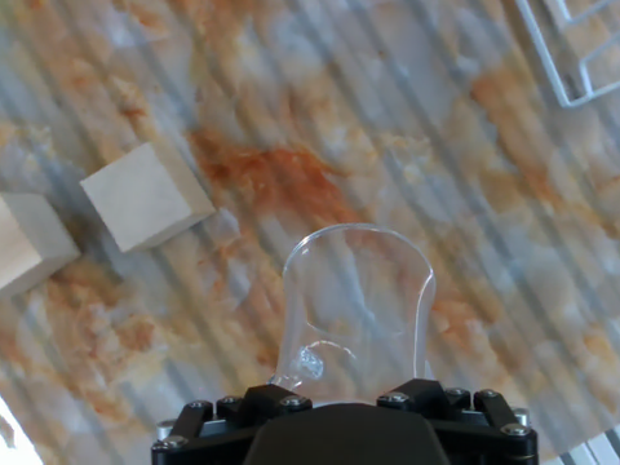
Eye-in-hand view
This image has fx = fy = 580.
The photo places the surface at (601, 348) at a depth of 45.4 cm.
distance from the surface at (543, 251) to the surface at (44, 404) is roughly 43.2 cm
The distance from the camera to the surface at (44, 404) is 50.7 cm.
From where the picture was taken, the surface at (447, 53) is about 45.9 cm away.
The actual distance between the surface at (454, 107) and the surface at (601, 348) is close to 22.6 cm.
